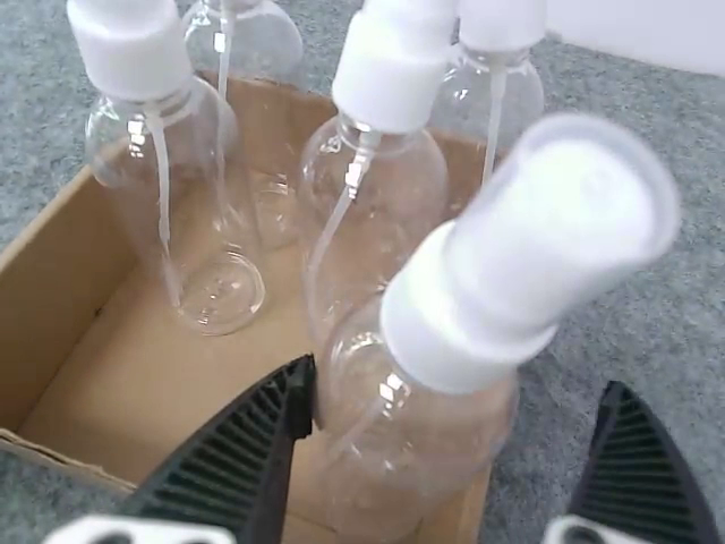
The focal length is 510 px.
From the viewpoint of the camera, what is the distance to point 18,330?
17.2 centimetres

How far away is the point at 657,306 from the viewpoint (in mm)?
228

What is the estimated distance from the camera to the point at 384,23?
0.103 metres

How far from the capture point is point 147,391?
18.8cm

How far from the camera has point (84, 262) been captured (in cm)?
19.3

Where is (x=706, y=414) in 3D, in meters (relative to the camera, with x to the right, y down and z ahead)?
(0.131, 0.056, 0.202)

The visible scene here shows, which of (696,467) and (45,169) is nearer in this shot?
(696,467)

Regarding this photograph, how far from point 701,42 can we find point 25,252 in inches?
14.76

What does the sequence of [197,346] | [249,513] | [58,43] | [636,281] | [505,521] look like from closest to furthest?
[249,513], [505,521], [197,346], [636,281], [58,43]

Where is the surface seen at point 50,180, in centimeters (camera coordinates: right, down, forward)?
(-15.3, -4.4, 24.2)

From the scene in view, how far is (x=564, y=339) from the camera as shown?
215mm

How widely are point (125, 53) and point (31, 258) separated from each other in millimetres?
86

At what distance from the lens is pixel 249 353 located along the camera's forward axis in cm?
20.0

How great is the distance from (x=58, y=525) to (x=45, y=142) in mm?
185

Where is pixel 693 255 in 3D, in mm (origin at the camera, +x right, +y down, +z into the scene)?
(154, -8, 246)

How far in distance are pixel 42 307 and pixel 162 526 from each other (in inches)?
5.40

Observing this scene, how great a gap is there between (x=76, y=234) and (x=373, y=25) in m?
0.141

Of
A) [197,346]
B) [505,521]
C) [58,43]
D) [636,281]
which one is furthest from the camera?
[58,43]

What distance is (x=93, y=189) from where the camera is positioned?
191 mm

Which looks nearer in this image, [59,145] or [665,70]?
[59,145]

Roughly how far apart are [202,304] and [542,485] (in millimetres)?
147

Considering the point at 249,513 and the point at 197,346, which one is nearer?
the point at 249,513

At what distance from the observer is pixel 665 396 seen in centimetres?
20.5
